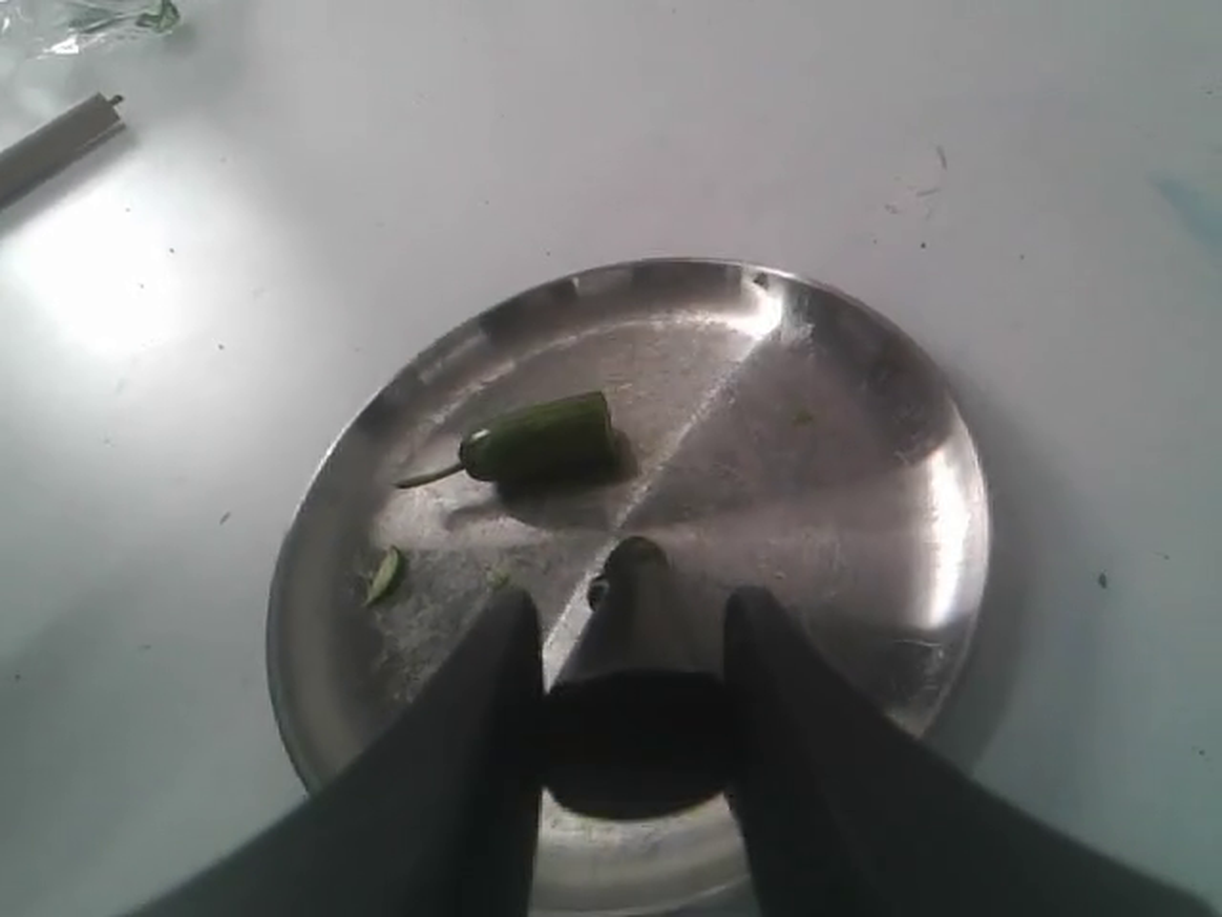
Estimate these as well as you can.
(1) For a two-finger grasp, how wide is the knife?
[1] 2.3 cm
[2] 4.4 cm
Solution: 1
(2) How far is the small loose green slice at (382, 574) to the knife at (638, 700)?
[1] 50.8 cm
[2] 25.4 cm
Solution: 2
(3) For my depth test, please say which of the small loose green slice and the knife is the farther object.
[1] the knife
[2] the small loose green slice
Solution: 2
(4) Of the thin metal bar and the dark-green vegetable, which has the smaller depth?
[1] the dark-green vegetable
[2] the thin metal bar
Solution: 1
